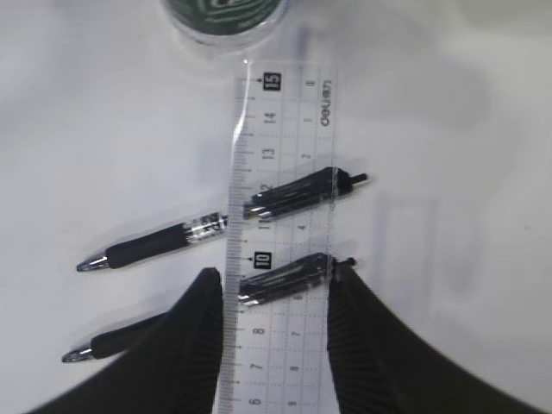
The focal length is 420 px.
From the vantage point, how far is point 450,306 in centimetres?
21.8

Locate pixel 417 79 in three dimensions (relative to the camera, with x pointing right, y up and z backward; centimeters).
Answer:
(7.3, 5.8, -22.3)

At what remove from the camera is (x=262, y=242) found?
216mm

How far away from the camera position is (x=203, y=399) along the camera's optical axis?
0.087 m

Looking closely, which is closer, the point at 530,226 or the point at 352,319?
the point at 352,319

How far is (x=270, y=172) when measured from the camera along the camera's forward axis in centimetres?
21.6

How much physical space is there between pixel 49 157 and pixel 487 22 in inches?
9.35

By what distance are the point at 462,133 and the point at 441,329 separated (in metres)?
0.102

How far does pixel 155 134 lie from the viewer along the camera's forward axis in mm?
217

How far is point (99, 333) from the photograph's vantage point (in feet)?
0.695

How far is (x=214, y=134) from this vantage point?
0.716 feet

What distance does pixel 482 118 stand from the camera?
22.3cm

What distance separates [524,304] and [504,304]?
1.1 cm

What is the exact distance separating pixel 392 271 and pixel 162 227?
0.392ft

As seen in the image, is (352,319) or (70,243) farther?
(70,243)

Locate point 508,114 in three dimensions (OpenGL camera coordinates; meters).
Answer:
(0.121, 0.040, -0.224)
